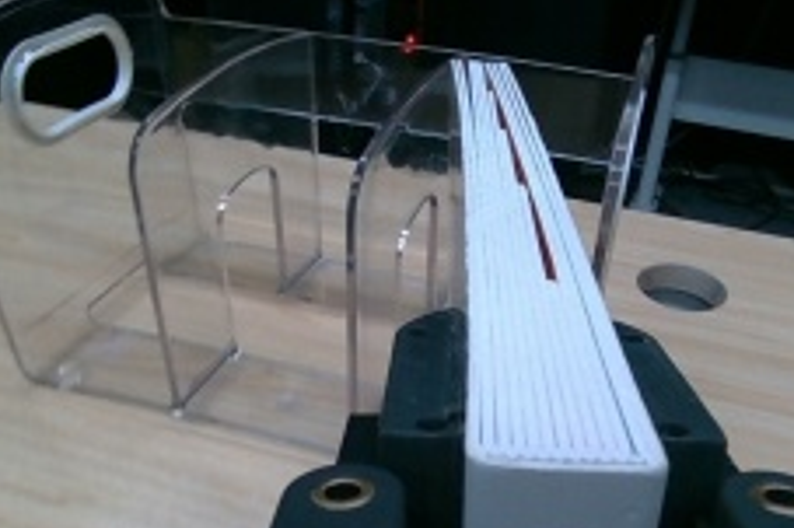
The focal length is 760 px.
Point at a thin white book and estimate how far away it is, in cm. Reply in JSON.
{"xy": [564, 449], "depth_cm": 7.0}
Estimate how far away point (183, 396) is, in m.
0.318
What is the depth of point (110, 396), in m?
0.332
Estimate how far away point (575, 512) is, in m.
0.070
